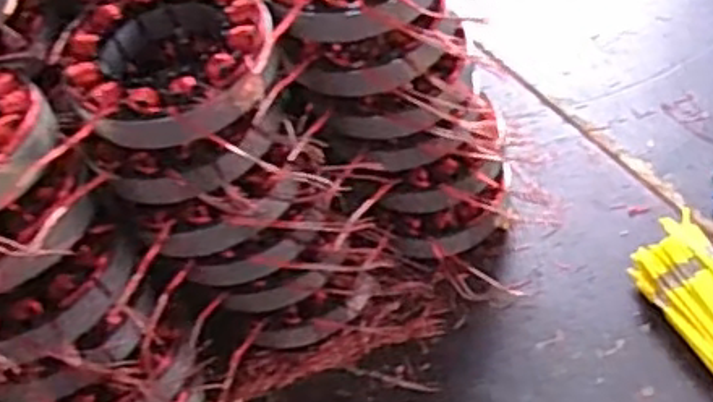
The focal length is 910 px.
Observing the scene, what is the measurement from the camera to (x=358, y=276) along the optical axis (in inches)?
19.11

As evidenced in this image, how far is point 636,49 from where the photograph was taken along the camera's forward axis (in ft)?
2.03

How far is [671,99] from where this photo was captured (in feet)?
1.90

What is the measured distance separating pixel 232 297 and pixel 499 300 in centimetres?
14.4

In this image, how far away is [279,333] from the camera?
49.8 cm

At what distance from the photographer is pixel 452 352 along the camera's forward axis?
1.588ft

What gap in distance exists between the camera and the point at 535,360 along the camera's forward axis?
1.540 ft

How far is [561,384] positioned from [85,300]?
0.23 metres

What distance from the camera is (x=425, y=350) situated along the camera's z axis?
1.603ft

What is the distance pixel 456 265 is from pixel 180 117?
19.7cm

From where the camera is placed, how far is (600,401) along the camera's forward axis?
446mm

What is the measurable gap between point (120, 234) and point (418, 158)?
15.4cm

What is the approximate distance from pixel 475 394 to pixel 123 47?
0.786 ft

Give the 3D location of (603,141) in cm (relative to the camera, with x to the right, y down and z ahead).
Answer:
(15.7, -3.7, 56.0)

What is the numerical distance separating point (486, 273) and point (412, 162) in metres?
0.08

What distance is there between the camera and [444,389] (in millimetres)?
471

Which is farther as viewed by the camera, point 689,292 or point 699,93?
point 699,93

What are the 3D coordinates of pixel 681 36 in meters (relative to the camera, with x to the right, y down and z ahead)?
(0.232, -0.117, 0.620)

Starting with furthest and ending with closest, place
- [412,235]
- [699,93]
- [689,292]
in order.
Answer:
[699,93] > [412,235] > [689,292]

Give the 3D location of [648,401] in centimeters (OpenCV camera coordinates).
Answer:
(14.6, 10.0, 44.1)

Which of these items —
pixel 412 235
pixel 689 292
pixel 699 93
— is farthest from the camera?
pixel 699 93

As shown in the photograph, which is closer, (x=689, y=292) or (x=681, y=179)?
(x=689, y=292)
